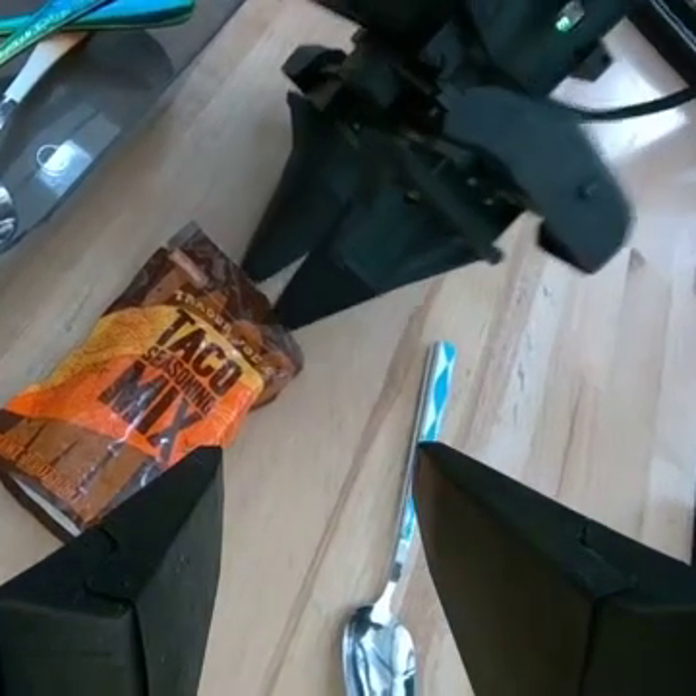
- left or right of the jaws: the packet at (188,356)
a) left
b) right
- a)
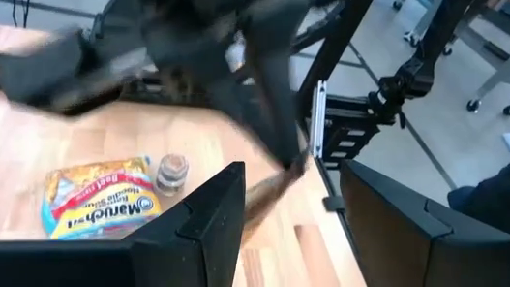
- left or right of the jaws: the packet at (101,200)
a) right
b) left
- b)
